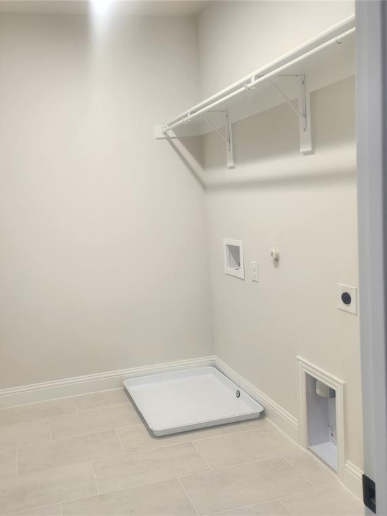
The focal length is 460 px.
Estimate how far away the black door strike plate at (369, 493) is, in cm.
81.0
